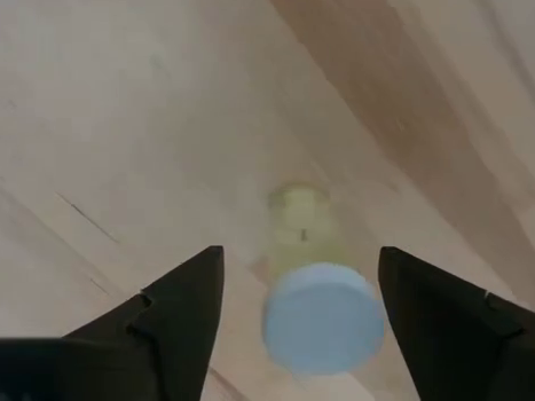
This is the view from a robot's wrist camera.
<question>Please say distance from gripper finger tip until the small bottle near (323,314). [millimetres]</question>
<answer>33</answer>
